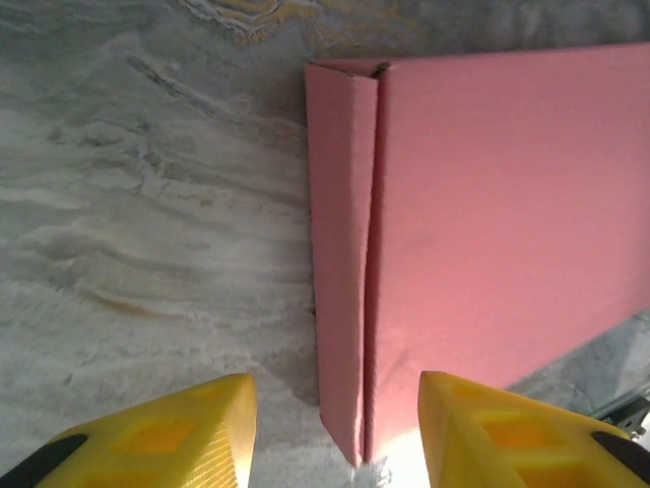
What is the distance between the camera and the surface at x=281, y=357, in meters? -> Around 0.138 m.
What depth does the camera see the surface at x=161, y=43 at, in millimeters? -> I'd estimate 83 mm.
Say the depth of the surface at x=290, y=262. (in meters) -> Approximately 0.123 m.
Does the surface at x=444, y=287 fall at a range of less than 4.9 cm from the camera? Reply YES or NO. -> NO.
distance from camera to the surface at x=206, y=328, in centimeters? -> Around 11.8 cm.
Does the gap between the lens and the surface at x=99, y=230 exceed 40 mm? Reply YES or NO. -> YES.
